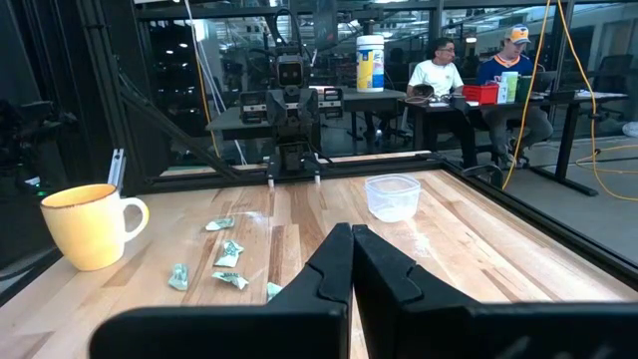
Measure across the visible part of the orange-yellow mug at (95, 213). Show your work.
Real size: about 12.0 cm
Edge pixels: (87, 186), (112, 262)
Apparent size = sqrt((112 - 87)^2 + (262 - 186)^2) = 80 px
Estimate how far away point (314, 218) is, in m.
0.576
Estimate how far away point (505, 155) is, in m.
2.903
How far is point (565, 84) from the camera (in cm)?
299.5
